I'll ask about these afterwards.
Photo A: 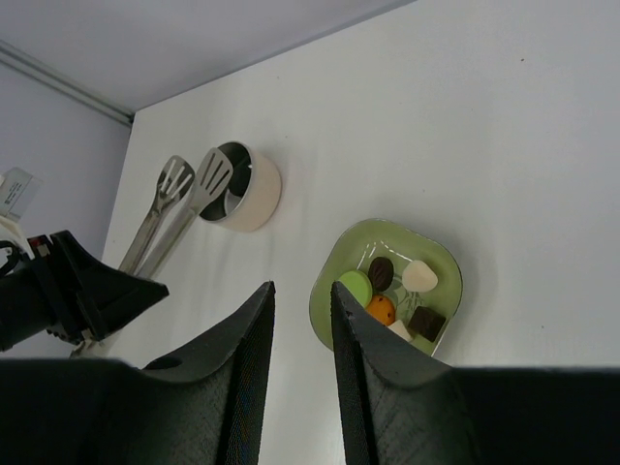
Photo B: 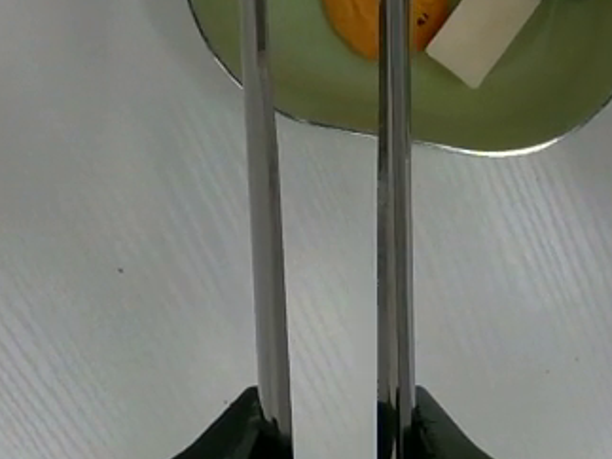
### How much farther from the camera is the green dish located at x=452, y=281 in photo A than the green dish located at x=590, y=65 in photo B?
10.0 centimeters.

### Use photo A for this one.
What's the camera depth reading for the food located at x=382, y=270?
About 39.8 centimeters.

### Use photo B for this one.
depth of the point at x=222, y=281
About 26.8 centimeters.

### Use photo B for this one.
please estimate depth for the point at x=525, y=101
About 24.5 centimeters.

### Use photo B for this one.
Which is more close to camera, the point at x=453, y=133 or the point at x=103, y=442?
The point at x=453, y=133.

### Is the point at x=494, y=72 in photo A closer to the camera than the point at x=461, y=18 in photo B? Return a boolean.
False

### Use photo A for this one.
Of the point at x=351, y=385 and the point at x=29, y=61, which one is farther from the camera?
The point at x=29, y=61.

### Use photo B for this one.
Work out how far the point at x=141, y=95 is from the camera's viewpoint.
About 25.4 centimeters.

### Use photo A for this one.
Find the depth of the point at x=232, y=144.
About 51.5 centimeters.

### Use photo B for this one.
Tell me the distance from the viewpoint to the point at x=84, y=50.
About 25.0 centimeters.

